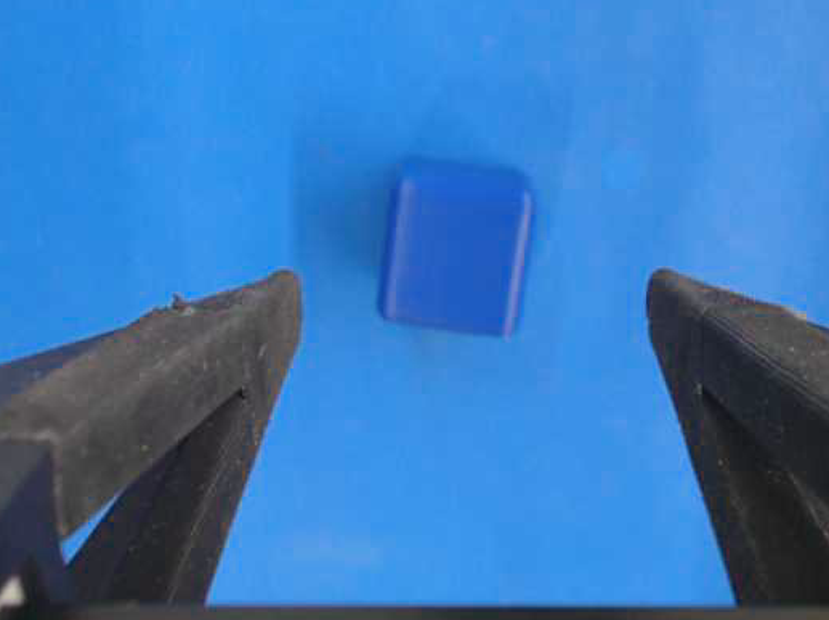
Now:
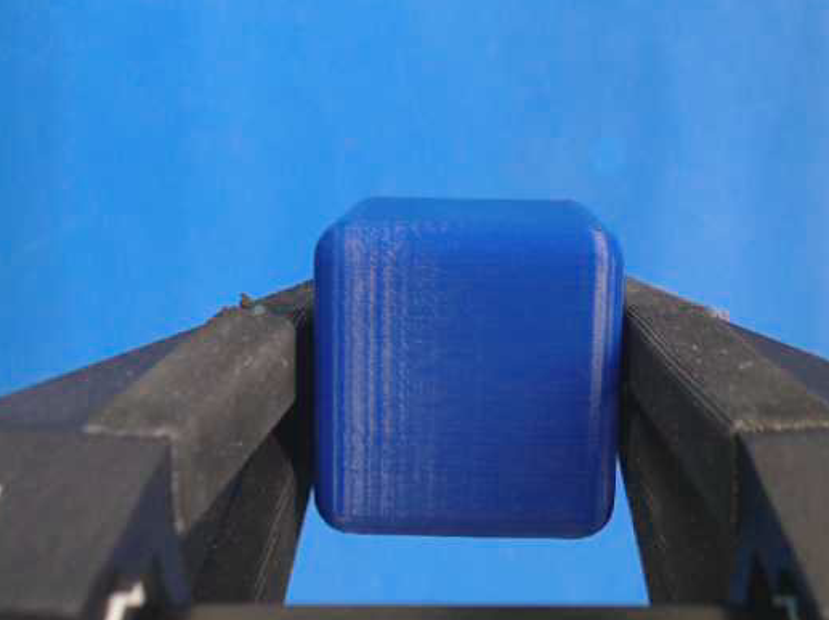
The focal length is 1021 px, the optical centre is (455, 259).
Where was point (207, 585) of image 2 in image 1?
on the gripper
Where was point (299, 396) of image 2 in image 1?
on the gripper
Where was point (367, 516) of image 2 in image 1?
moved
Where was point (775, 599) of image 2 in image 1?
on the gripper
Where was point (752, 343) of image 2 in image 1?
on the gripper
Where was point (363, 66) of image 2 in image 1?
[331, 68]
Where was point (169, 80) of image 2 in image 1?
[101, 82]
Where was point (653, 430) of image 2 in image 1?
on the gripper
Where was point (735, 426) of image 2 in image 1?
on the gripper
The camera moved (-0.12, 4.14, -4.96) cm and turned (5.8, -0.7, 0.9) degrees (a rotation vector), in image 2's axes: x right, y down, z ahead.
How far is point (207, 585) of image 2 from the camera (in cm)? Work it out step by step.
Match in image 1: it moves with the camera, so can't triangulate
Depth ≈ 11.9 cm
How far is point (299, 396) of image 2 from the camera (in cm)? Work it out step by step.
Match in image 1: it moves with the camera, so can't triangulate
Depth ≈ 13.5 cm
